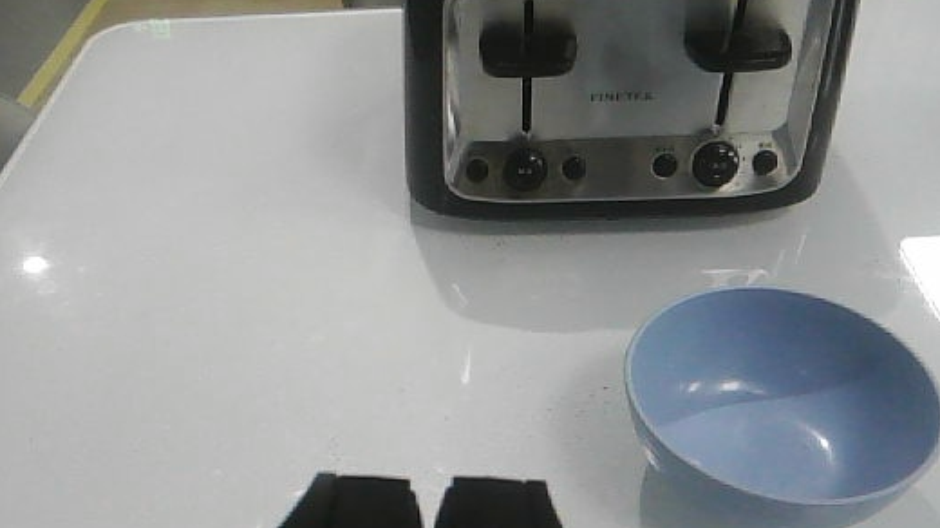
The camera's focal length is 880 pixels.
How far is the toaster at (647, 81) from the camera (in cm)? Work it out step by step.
Real span ≈ 25.1 cm
Opposite edges: (405, 81), (841, 81)
Apparent span = 841 - 405 = 436 px
Depth = focal length · real span / apparent span = 880 · 25.1 / 436 = 50.7 cm
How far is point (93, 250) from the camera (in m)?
0.600
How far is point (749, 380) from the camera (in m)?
0.457
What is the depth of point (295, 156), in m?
0.673
